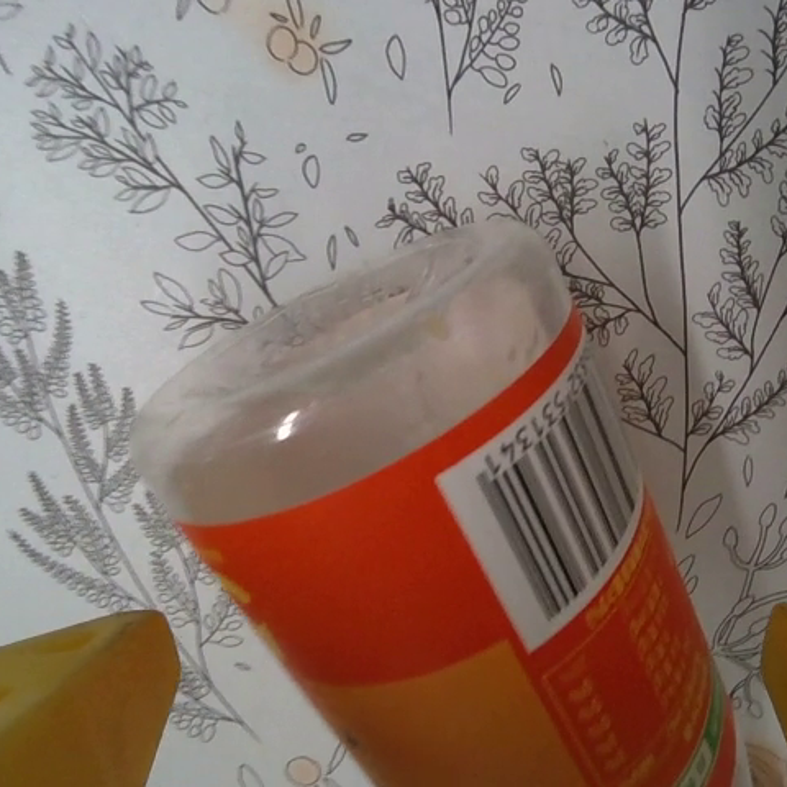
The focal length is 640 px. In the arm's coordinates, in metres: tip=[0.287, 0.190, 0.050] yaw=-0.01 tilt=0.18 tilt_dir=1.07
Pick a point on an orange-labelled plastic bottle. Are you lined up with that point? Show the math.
Orange-labelled plastic bottle: pixel (474, 558)
Where the gripper would land: (470, 636)
Error right in the image: about -0.002 m
Error up in the image: about 0.026 m
Image right, in the arm's axes = (cos(yaw), sin(yaw)) = (cos(-0.01), sin(-0.01)) = (1.000, -0.010)
Image up, in the arm's axes = (-sin(yaw), cos(yaw)) = (0.010, 1.000)
Move = error right * image right + error up * image up = -0.002 * (1.000, -0.010) + 0.026 * (0.010, 1.000) = (-0.002, 0.026) m
Target = tip + move = (0.287, 0.190) + (-0.002, 0.026) = (0.285, 0.216) m
Distance to move = sqrt((-0.002)^2 + 0.026^2) = 0.026 m
Lined up (within 0.02 m)? 0.026 >= 0.02, so no
